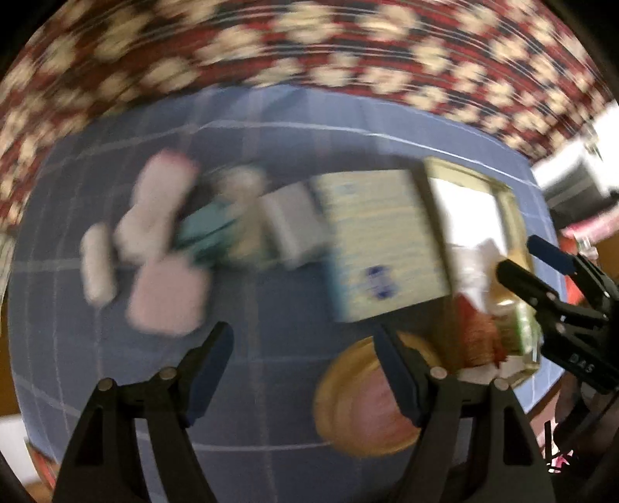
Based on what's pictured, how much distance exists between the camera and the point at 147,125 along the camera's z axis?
9.68 inches

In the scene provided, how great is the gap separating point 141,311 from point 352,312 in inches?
7.06

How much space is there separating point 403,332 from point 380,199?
14.0 centimetres

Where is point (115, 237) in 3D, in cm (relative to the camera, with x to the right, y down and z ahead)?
(-21.2, -3.0, 20.6)

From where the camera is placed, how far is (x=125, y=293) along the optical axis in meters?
0.195

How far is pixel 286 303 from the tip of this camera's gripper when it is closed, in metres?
0.090

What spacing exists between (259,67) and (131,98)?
21.1cm

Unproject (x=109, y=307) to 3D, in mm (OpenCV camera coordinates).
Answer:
(-207, 46, 188)

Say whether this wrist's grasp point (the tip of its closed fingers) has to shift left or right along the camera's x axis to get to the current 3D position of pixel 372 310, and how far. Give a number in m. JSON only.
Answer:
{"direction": "right", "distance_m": 0.054}

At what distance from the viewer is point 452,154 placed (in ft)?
1.038

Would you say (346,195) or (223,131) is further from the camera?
(223,131)

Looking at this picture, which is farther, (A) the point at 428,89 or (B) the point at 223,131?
(A) the point at 428,89

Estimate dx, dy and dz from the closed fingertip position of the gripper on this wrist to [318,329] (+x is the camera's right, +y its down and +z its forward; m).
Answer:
(0.015, 0.027, 0.086)

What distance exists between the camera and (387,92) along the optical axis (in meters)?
0.312

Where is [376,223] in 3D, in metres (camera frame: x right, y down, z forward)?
(0.062, -0.034, 0.190)

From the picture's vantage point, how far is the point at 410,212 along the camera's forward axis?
0.651ft

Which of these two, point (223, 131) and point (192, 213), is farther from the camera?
point (223, 131)

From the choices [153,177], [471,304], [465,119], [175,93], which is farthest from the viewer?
[465,119]

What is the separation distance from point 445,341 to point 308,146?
270mm

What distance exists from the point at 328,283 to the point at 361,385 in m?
0.103

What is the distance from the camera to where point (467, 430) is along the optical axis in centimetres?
20.3

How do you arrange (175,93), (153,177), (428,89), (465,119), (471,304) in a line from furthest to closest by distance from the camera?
(465,119) > (428,89) > (175,93) > (471,304) > (153,177)

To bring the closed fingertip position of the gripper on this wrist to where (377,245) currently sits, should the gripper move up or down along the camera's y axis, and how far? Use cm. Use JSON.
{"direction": "up", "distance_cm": 5.0}

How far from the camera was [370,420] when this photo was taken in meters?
0.151

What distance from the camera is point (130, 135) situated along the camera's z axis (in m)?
0.240

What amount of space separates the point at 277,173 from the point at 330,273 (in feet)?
0.420

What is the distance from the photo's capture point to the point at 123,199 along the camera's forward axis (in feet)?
0.711
